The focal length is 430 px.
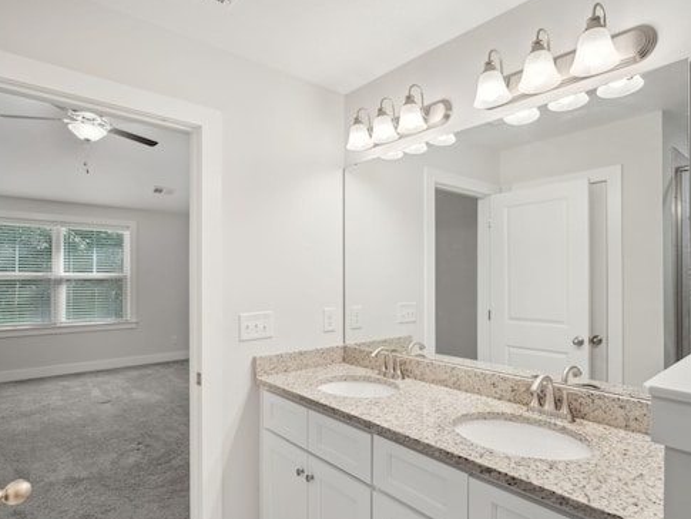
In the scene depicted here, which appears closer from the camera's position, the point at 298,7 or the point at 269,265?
the point at 298,7

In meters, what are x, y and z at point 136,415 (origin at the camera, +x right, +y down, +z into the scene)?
(-2.03, 1.52, 4.17)

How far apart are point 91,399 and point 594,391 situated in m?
5.06

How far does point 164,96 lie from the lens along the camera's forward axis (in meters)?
1.80

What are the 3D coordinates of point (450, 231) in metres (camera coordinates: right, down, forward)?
(0.48, -0.12, 1.94)

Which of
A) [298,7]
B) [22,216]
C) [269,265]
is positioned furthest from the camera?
[22,216]

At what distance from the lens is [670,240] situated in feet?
4.07

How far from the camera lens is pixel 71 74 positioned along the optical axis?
5.20ft

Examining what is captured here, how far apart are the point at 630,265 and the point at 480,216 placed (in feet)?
1.97

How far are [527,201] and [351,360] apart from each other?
47.9 inches

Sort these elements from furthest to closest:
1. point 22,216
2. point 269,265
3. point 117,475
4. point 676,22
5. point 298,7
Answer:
point 22,216 > point 117,475 > point 269,265 > point 298,7 > point 676,22

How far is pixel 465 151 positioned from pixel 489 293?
0.62 meters

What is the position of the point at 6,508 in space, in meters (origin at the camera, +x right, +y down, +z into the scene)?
(-1.93, 1.42, 2.45)

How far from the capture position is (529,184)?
1.62 m

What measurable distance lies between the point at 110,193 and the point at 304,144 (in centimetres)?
439

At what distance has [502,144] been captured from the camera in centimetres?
170

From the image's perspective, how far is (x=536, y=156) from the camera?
5.25 ft

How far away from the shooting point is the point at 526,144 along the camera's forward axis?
5.34 ft

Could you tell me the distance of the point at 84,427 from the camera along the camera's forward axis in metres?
3.84

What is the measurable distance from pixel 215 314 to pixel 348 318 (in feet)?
2.42

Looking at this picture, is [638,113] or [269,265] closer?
[638,113]

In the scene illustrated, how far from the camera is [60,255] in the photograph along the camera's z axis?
19.5 feet

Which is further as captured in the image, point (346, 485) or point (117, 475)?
point (117, 475)
